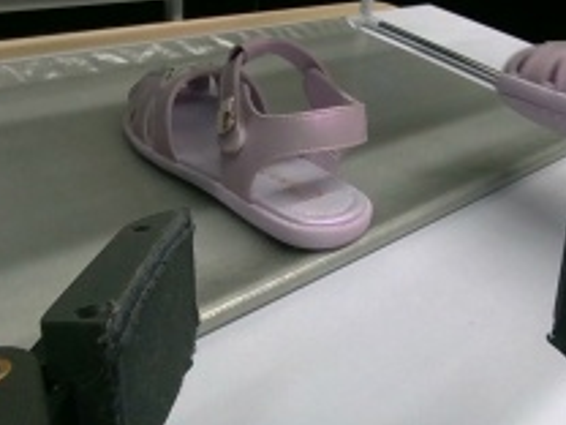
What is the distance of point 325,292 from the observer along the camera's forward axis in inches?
10.08

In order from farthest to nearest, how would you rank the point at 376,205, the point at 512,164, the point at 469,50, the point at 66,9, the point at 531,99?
1. the point at 66,9
2. the point at 469,50
3. the point at 512,164
4. the point at 376,205
5. the point at 531,99

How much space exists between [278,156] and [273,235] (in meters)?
0.036

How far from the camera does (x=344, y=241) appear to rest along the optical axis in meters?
0.260

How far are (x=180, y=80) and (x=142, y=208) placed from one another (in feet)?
0.236

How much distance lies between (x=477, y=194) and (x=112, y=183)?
0.197 meters

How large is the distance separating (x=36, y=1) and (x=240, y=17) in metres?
1.405

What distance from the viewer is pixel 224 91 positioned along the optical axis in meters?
0.270

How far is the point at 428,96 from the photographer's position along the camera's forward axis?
0.435 meters

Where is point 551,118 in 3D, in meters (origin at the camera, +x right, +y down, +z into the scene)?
(0.131, -0.046, 0.280)

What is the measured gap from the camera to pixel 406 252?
284mm

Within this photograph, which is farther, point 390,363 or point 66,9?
point 66,9

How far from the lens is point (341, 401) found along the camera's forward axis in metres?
0.210

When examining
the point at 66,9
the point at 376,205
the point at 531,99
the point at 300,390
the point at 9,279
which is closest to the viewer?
the point at 300,390

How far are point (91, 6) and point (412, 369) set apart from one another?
2.008 meters

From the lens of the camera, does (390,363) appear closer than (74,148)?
Yes

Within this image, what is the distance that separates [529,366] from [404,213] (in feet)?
0.327

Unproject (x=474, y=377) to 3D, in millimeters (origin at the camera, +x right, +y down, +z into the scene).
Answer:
(74, 64, 224)

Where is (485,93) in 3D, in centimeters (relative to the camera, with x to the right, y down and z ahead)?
(15.9, -9.3, 45.2)

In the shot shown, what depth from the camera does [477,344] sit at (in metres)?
0.238

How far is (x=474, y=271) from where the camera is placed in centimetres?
27.6

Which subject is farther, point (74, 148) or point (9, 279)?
point (74, 148)

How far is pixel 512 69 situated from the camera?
294mm
